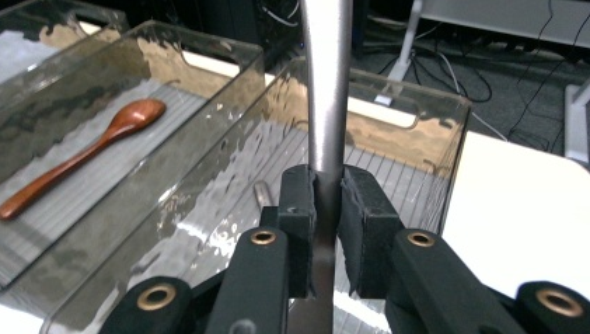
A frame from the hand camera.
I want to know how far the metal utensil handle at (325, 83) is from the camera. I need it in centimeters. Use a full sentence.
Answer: The estimated depth of the metal utensil handle at (325, 83) from the camera is 8.3 cm.
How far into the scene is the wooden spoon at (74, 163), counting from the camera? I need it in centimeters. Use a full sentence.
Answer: Along the camera's viewing axis, the wooden spoon at (74, 163) is 29.6 cm out.
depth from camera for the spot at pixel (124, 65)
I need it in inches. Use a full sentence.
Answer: The distance between the lens and the spot at pixel (124, 65) is 13.7 in.
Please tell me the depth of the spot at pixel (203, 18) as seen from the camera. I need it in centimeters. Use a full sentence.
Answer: The spot at pixel (203, 18) lies at roughly 140.9 cm from the camera.
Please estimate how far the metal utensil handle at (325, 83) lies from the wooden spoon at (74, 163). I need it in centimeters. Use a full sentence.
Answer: The 3D distance between the metal utensil handle at (325, 83) and the wooden spoon at (74, 163) comes to 31.1 cm.
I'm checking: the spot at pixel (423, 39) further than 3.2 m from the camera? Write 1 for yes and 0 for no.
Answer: 0
